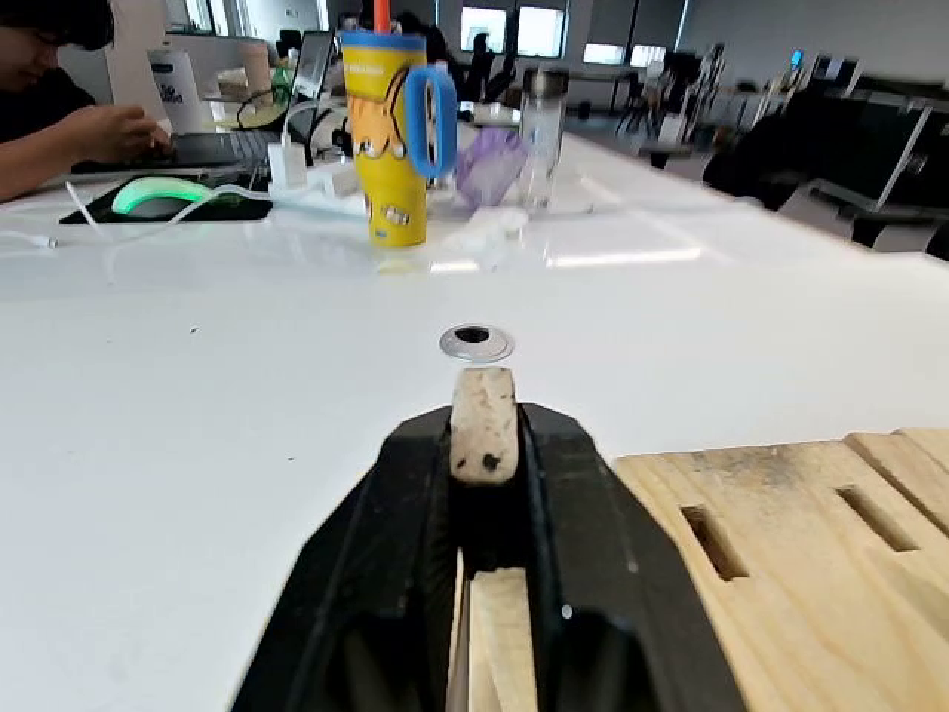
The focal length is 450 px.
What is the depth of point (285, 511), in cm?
20.8
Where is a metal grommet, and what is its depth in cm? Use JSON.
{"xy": [469, 341], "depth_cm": 32.5}
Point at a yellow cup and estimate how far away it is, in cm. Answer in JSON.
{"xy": [387, 73], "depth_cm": 38.0}
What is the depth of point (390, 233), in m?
0.46
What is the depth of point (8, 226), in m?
0.48
